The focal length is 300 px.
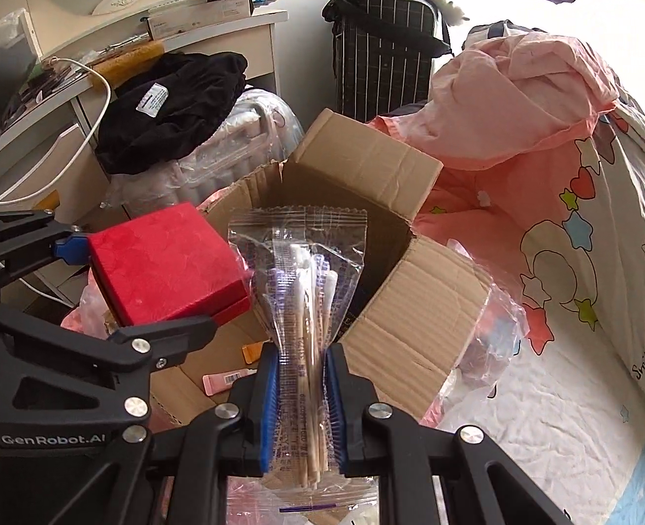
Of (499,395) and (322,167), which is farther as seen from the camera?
(499,395)

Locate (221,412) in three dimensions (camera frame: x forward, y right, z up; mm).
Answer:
(73, -28, -42)

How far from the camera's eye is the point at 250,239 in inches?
5.01

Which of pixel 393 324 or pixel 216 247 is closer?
pixel 216 247

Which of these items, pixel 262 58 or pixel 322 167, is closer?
pixel 322 167

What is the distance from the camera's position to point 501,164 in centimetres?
40.6

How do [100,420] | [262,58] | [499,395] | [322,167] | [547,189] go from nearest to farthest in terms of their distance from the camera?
[100,420]
[322,167]
[499,395]
[547,189]
[262,58]

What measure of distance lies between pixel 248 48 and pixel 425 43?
453 mm

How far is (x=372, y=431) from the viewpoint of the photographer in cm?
7.2

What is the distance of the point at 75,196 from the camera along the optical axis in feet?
1.305

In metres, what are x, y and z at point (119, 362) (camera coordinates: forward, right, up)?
(0.077, -0.065, -0.032)

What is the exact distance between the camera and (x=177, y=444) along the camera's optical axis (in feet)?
0.207

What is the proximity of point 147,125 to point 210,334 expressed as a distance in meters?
0.395

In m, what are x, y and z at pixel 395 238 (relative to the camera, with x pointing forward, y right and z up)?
(0.292, 0.072, 0.024)

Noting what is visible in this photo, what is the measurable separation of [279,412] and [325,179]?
9.41 inches

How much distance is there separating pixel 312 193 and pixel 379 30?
65.4 cm

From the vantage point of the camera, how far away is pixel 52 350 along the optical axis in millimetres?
65

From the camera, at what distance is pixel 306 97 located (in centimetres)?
87.2

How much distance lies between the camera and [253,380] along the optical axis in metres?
0.093

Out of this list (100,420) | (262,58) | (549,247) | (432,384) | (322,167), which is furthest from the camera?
(262,58)

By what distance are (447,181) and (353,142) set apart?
27.4cm

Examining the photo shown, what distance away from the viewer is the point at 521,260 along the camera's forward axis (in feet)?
1.443

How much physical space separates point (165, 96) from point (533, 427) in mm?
727
